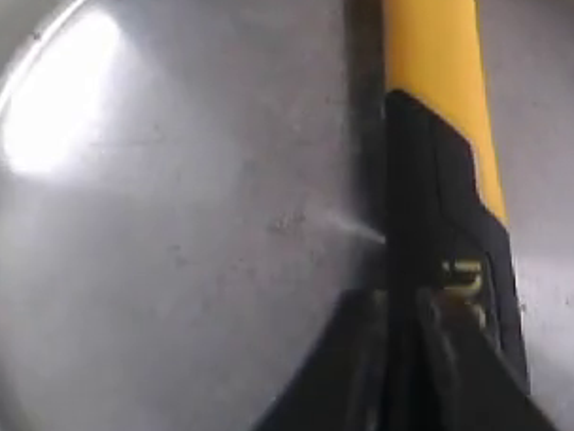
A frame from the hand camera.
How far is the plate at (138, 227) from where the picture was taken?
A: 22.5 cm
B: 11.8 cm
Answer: A
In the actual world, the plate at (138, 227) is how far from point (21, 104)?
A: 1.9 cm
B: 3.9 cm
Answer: B
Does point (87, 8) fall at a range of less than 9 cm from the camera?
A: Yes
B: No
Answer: B
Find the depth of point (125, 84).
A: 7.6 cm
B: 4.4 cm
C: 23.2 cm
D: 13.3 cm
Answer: C
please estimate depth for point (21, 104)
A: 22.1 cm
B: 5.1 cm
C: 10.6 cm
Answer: A
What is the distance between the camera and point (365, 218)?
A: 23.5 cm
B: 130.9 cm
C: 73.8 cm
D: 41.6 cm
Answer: A
